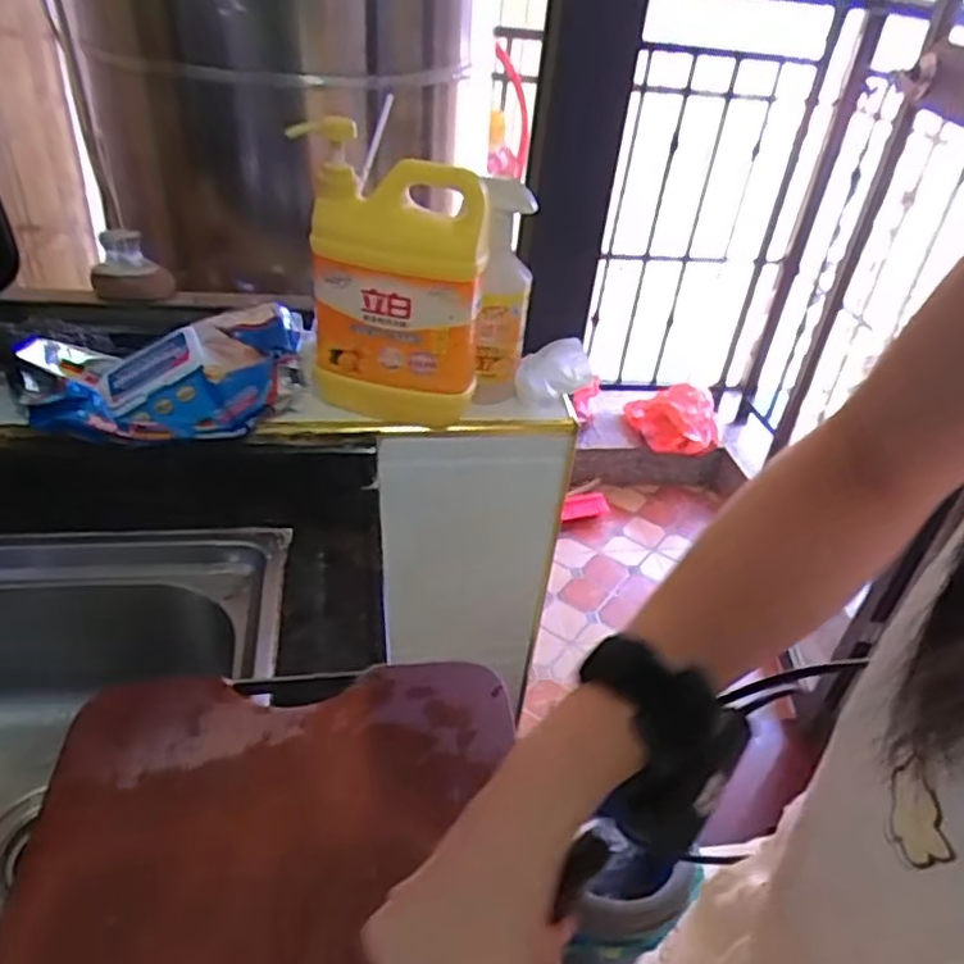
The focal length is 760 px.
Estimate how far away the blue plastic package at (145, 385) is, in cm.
69.2
